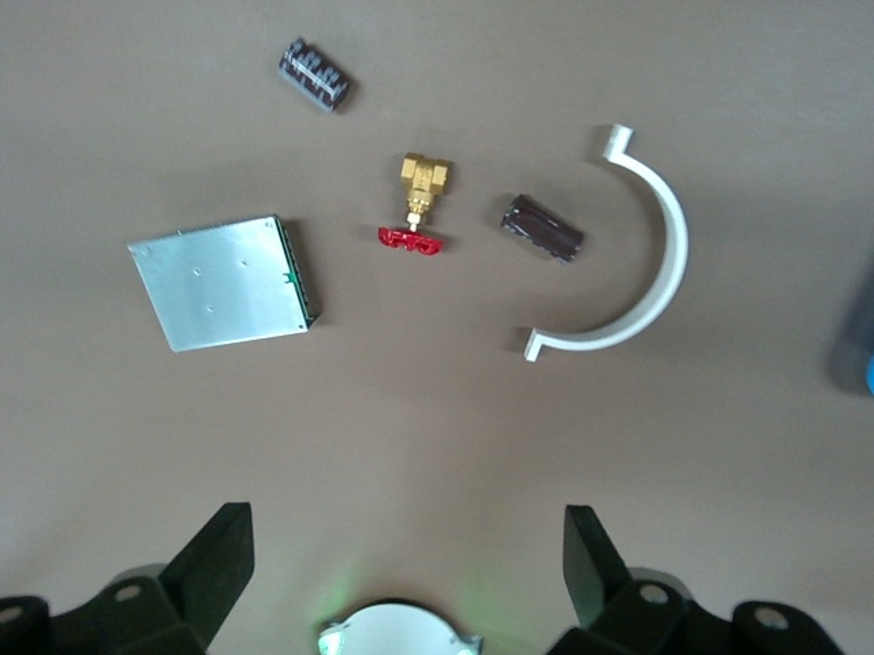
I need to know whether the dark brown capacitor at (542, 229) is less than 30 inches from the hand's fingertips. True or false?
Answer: True.
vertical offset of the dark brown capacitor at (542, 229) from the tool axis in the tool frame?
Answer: Up by 4.8 inches.
